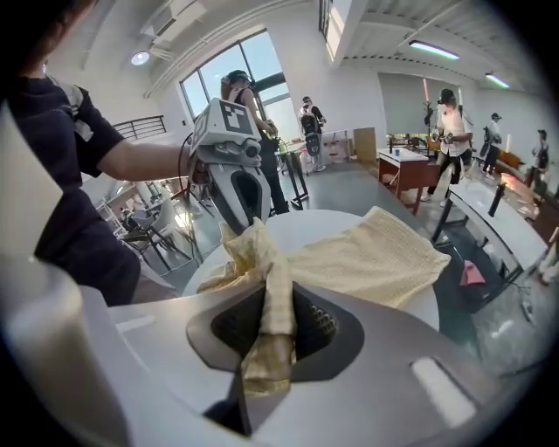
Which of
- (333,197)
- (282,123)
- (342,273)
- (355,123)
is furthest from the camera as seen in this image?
(282,123)

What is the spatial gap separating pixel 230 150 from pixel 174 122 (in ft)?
19.989

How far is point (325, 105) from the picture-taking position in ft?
8.792

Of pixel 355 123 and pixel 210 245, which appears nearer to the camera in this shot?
pixel 210 245

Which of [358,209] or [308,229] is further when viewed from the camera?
[358,209]

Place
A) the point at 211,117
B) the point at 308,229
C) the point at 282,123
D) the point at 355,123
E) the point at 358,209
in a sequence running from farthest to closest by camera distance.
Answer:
the point at 282,123
the point at 355,123
the point at 358,209
the point at 308,229
the point at 211,117

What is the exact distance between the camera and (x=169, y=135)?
12.109 feet

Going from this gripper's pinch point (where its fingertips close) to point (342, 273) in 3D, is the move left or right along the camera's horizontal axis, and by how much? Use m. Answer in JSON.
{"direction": "right", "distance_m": 0.109}

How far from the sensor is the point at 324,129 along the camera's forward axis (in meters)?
2.994

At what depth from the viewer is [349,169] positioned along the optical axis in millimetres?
2513

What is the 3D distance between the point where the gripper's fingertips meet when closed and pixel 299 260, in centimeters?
14.8

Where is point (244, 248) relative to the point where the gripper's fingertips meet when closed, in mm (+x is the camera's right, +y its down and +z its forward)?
(-32, -19, 36)

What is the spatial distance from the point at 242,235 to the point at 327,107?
13.235 feet

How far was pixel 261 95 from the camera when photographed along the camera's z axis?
10.163 ft

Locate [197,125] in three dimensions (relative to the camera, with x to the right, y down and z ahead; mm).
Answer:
(-121, -137, 153)

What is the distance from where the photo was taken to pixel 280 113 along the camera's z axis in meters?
3.296

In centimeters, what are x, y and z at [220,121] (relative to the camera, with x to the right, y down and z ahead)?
(-7.5, -12.3, 13.8)

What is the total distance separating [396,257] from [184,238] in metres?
2.527

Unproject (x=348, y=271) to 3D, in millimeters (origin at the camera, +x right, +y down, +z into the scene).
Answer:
(111, 86, 192)

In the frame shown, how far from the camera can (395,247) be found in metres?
0.193

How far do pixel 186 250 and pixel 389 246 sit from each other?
2.187m

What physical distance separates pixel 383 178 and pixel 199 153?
7.849 feet

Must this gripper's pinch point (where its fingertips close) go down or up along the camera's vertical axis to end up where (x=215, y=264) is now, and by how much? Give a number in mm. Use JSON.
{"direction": "down", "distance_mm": 70}

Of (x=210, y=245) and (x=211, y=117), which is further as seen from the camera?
(x=210, y=245)

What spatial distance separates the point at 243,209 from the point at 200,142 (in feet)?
0.338

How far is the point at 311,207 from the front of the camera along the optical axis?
1711 mm

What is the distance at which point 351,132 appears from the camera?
2881mm
